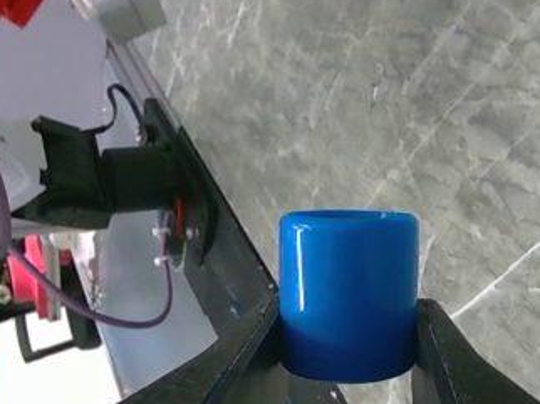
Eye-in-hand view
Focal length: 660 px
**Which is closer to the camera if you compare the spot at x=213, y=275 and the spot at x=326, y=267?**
the spot at x=326, y=267

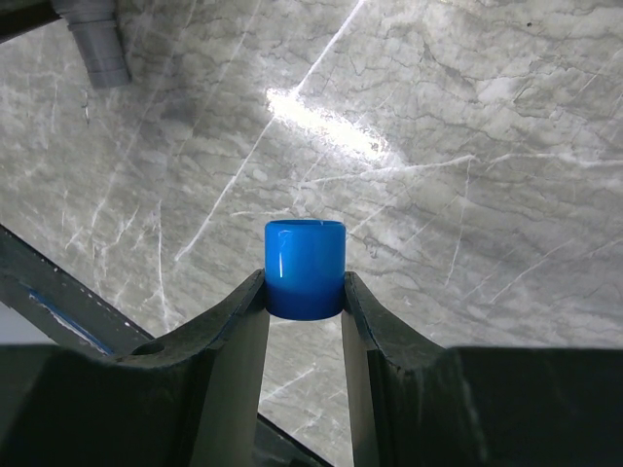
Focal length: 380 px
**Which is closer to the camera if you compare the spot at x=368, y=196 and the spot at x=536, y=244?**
the spot at x=536, y=244

